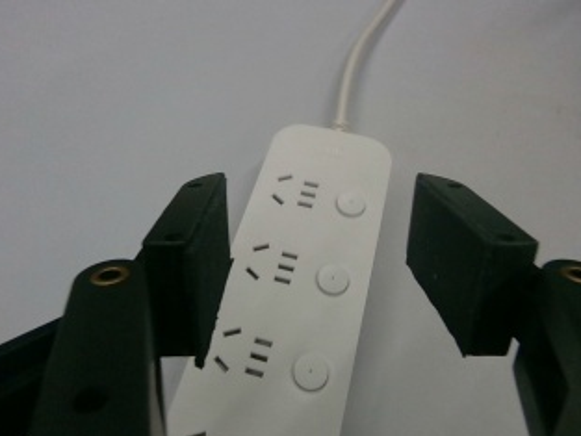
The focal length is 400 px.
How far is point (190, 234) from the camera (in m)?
0.080
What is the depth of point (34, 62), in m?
0.316
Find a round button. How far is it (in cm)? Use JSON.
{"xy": [312, 370], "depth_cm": 17.0}
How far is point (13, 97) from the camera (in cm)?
29.6
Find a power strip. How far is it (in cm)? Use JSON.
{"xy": [266, 394], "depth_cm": 16.7}
